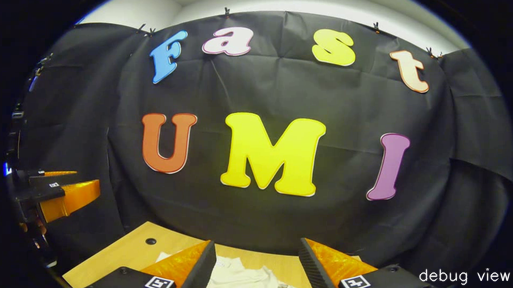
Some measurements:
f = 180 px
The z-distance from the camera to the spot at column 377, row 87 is 22 in.
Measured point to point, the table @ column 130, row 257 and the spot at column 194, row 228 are 15 in apart.
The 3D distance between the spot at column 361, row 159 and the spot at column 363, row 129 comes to 5 in.
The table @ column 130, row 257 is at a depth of 16 in.
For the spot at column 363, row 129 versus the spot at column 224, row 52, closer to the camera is the spot at column 363, row 129.
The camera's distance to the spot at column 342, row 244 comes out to 23 in.
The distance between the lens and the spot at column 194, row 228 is 28 in.
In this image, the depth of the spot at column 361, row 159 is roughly 22 in.
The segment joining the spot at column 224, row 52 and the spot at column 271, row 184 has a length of 28 in.
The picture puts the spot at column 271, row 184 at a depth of 25 in.
